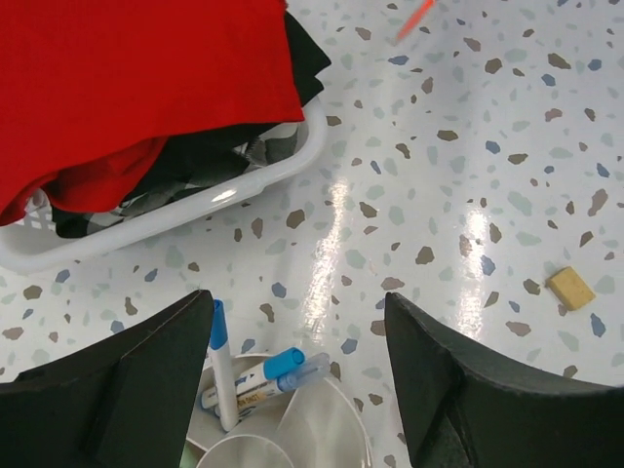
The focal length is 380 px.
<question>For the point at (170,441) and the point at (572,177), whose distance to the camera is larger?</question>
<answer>The point at (572,177)</answer>
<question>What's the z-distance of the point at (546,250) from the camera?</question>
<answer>About 13.6 inches</answer>
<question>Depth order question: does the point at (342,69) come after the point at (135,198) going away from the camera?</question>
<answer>Yes</answer>
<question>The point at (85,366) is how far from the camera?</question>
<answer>About 3.0 inches</answer>
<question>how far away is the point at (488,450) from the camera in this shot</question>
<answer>About 2.5 inches</answer>
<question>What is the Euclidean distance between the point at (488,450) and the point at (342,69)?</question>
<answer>About 16.3 inches</answer>
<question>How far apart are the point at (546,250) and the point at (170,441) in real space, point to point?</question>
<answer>About 13.8 inches</answer>
